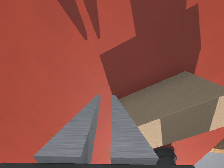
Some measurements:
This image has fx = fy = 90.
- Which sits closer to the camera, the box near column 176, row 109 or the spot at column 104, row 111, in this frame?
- the box near column 176, row 109
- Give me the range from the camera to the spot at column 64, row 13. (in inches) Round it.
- 6 in
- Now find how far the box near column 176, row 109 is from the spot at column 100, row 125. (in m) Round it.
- 0.19 m
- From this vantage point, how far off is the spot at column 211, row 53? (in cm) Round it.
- 18 cm
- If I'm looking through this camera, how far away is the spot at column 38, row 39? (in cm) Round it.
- 16 cm
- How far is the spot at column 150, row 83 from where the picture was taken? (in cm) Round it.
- 21 cm
